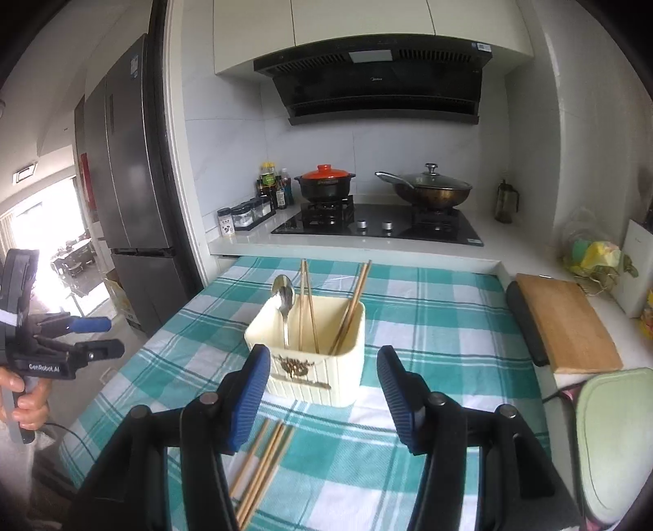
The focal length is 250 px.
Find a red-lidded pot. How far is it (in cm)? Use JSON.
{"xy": [324, 184], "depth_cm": 90.9}
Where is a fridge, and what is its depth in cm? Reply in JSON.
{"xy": [135, 175], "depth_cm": 80.6}
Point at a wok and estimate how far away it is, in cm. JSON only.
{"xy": [429, 191], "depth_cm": 73.9}
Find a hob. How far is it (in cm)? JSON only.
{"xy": [379, 225], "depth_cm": 88.6}
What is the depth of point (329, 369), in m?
0.313
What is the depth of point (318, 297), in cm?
41.8
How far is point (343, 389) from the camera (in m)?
0.338
